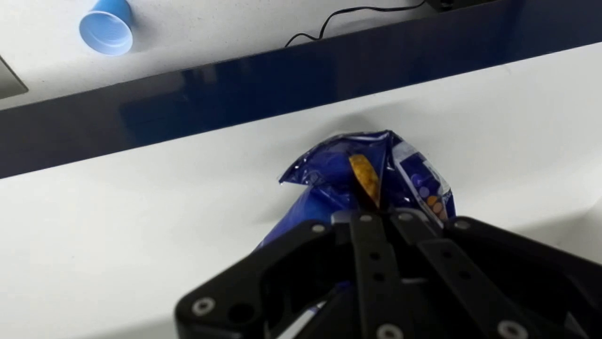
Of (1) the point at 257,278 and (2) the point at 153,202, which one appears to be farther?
(2) the point at 153,202

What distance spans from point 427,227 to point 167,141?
14.5 centimetres

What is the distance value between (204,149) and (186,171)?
0.021 m

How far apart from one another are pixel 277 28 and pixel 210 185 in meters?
0.679

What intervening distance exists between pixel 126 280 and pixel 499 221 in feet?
1.186

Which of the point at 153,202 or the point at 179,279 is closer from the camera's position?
the point at 153,202

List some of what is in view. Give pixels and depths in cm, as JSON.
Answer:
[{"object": "pale cabinet floor", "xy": [117, 226], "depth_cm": 23.4}, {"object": "packet", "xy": [324, 165], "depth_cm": 16.3}]

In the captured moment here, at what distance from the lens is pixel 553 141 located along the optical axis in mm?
273

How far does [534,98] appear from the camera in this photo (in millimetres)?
234

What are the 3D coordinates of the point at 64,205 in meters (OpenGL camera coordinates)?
(-0.146, -0.022, -0.211)

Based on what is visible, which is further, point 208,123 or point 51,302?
point 51,302

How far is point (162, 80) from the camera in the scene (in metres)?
0.232

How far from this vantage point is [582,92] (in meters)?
0.238

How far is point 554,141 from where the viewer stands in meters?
0.273

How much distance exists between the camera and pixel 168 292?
0.312 metres

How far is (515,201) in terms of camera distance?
1.096 feet

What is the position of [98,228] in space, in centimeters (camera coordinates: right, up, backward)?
(-13.8, -4.0, -23.2)

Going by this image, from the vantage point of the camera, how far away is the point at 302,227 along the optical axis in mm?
120
